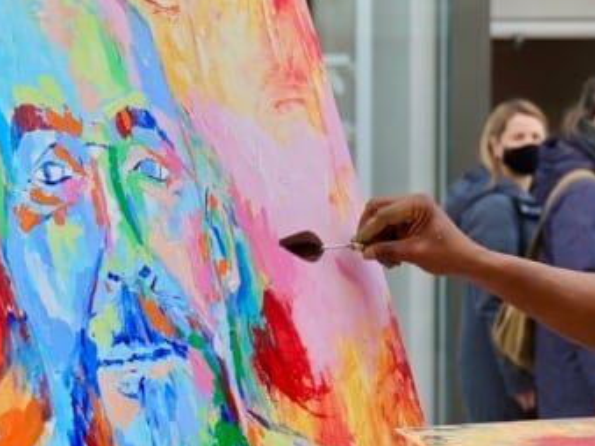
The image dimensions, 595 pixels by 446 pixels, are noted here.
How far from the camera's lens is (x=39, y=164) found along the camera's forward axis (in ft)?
4.61

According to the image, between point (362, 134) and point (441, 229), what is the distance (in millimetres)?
3878

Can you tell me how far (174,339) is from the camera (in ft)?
4.89

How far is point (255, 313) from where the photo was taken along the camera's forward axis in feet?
5.35

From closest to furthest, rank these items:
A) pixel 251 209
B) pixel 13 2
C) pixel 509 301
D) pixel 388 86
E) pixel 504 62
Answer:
pixel 13 2 < pixel 251 209 < pixel 509 301 < pixel 388 86 < pixel 504 62

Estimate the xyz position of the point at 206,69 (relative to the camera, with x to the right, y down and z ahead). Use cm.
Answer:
(-10, -16, 169)

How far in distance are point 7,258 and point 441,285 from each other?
16.4 feet

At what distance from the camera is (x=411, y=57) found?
6.19 m

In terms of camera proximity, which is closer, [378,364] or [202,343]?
[202,343]

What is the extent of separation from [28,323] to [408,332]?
492 cm

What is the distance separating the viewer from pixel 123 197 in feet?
4.90

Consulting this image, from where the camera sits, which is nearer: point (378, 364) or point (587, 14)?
point (378, 364)

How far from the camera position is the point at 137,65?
157 centimetres

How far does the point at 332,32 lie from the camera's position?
19.3 ft

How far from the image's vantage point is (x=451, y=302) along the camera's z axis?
626 centimetres

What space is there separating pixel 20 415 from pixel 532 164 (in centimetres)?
353

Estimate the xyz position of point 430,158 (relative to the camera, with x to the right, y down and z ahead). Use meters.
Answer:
(0.53, -0.26, 6.25)

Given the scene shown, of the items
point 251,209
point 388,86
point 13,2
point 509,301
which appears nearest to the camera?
point 13,2

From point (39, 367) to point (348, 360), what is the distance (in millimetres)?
514

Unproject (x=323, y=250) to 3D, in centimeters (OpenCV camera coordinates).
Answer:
(3, 3, 178)

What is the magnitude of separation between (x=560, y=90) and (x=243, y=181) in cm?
1139

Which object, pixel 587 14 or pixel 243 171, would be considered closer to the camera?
pixel 243 171

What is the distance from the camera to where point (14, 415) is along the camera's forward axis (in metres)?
1.27
